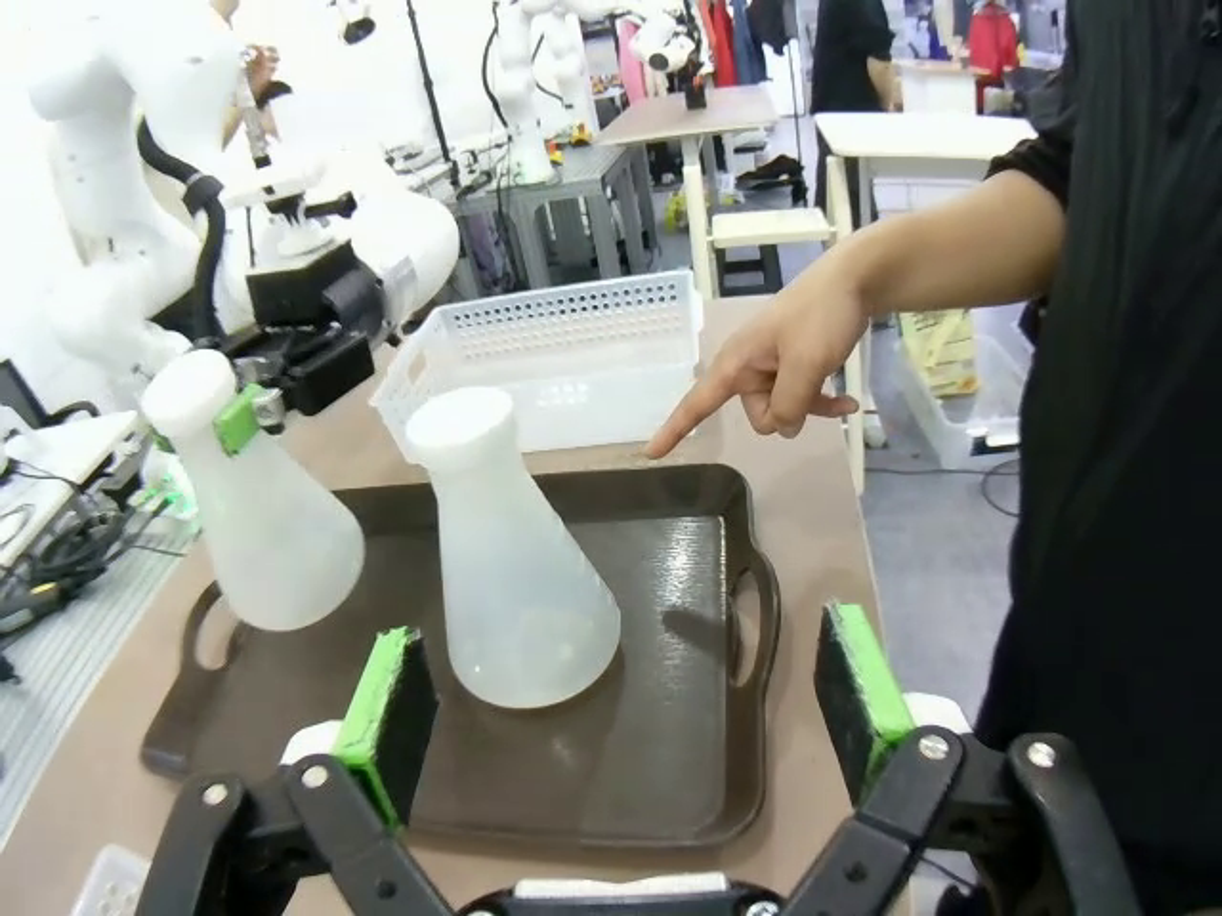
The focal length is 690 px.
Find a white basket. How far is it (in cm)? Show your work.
Location: (604, 325)
Edge pixels: (377, 392), (697, 350)
Span in pixels = √((697 − 377)² + (392 − 350)²) = 323 px
Real span ≈ 31.7 cm
Distance = focal length × real span / span in pixels = 690 × 31.7 / 323 = 67.7 cm
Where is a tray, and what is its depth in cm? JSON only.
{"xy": [646, 762], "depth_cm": 33.8}
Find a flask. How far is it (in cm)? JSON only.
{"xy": [531, 611], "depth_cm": 34.2}
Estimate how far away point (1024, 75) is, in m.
3.796
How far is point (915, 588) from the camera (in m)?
1.510
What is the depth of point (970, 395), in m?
2.006
